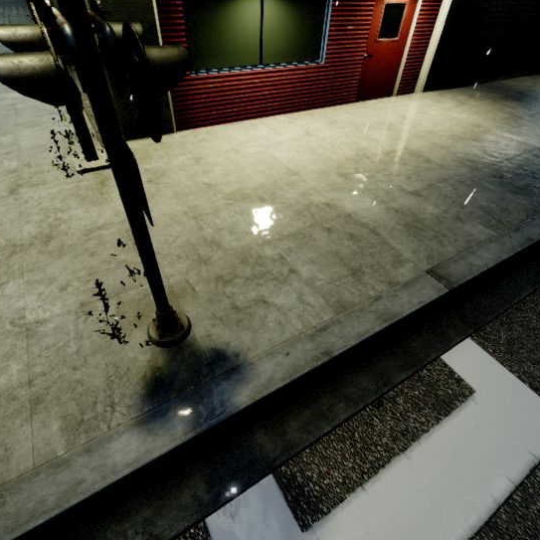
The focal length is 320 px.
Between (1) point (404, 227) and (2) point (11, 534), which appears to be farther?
(1) point (404, 227)

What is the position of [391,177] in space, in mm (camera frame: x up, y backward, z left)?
(1506, -5094, -1968)

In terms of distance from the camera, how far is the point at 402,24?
294 inches

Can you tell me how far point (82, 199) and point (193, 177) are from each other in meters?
1.55

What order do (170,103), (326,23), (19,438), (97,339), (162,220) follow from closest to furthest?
(19,438) < (97,339) < (162,220) < (170,103) < (326,23)

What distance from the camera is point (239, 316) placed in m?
3.00

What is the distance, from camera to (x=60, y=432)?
225cm

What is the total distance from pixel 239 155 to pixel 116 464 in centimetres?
470

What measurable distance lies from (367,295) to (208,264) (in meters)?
1.72

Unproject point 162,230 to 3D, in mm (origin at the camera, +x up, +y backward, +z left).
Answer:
(493, -3895, 1312)

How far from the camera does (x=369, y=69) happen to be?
307 inches

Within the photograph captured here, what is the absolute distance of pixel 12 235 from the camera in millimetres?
3727

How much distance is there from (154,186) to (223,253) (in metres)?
1.83

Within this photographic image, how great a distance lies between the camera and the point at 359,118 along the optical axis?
704 centimetres

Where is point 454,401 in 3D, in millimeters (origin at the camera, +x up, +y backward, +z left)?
(-1129, -2763, -1598)

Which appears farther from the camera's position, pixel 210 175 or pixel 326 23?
pixel 326 23

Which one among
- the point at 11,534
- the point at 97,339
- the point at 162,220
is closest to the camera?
the point at 11,534

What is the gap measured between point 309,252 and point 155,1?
4.72m

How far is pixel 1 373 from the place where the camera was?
8.31 ft

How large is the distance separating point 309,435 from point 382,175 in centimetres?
416

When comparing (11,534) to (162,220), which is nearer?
(11,534)

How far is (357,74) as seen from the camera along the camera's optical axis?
758 centimetres

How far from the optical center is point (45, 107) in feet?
22.2
